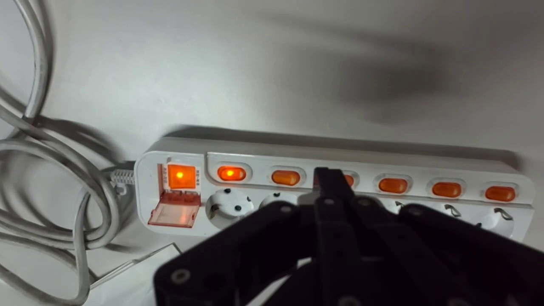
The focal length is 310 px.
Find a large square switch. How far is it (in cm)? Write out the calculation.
Pixel: (182, 177)
Edge pixels: (167, 177), (196, 177)
Span in pixels = 196 − 167 = 29 px
Actual span ≈ 2.3 cm
Depth = focal length × actual span ÷ span in pixels = 310 × 2.3 ÷ 29 = 24.6 cm
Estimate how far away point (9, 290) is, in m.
0.334
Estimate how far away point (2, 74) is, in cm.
25.1
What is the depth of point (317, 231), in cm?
10.1
